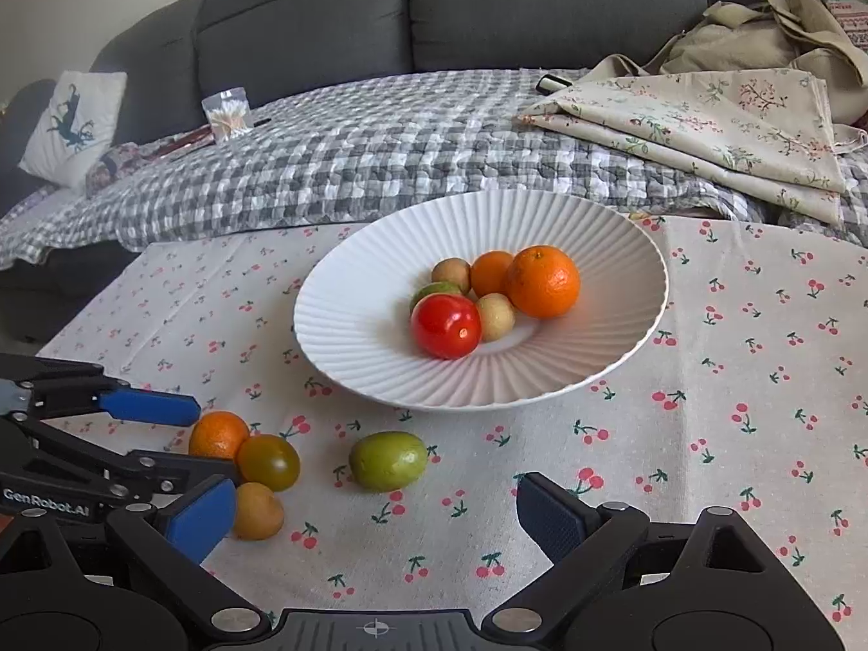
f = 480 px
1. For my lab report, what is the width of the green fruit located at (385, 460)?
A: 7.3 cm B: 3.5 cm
B
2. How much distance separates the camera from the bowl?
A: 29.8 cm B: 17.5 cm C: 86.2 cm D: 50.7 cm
A
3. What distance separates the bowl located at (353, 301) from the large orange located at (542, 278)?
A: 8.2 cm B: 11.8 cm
B
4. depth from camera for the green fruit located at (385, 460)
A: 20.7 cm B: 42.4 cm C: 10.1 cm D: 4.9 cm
A
